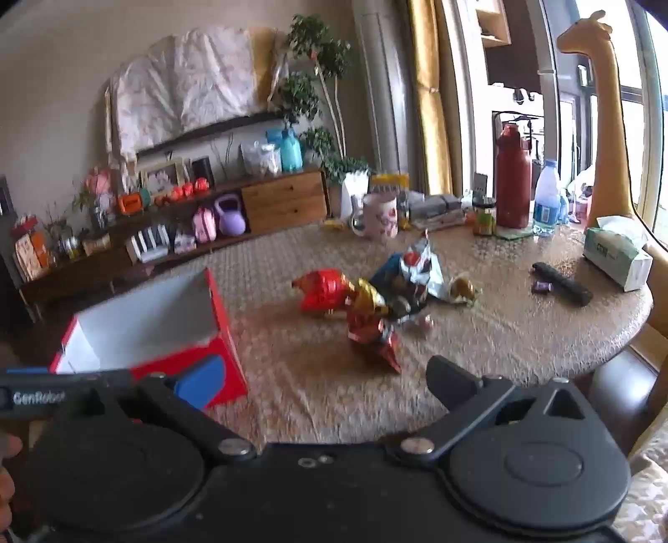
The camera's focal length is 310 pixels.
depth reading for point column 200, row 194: 1.82m
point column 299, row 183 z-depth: 1.87m
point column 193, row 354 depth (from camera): 0.32m
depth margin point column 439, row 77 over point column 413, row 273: 1.01m
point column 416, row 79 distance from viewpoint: 1.55m
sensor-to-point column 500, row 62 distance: 1.48m
